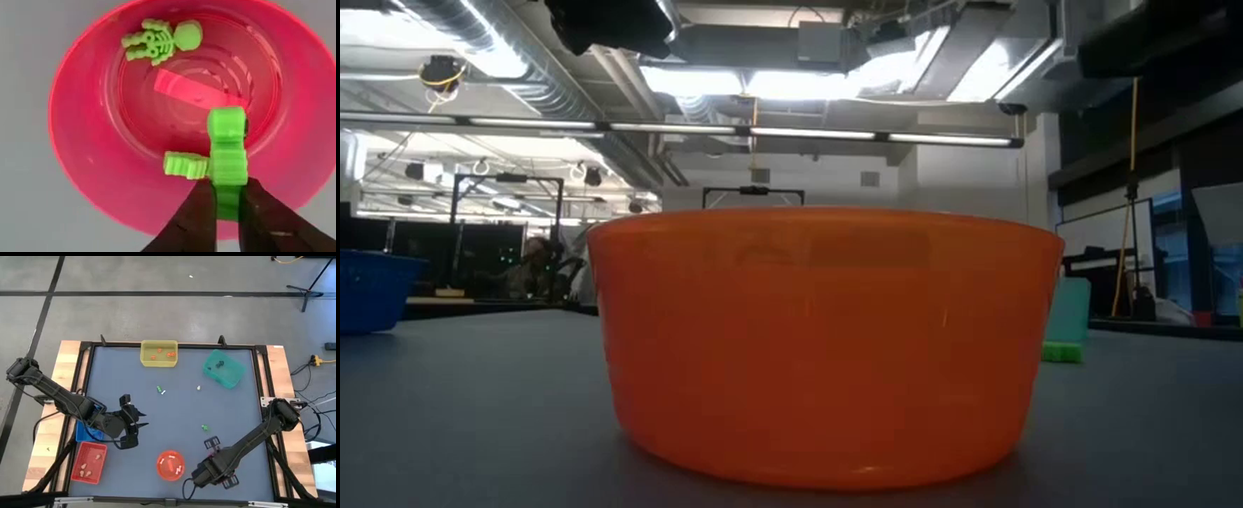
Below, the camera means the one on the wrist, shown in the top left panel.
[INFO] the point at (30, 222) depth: 0.23 m.
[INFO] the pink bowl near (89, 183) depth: 0.15 m.
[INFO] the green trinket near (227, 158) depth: 0.10 m.
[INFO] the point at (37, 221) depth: 0.23 m.
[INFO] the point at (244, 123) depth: 0.10 m.
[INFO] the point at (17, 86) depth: 0.18 m.
